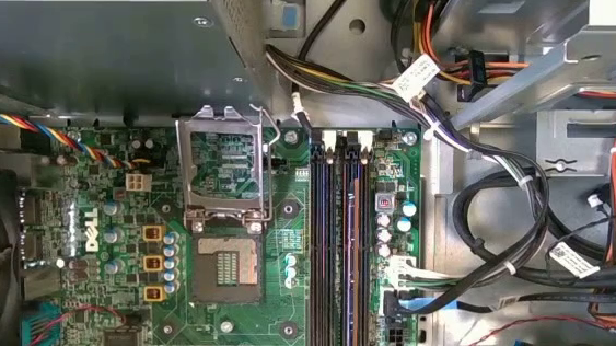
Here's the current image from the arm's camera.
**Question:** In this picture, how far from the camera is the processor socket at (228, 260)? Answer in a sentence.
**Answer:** From where the picture was taken, the processor socket at (228, 260) is about 26.5 cm away.

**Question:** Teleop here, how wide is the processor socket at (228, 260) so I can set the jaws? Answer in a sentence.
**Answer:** The processor socket at (228, 260) measures 4.0 cm across.

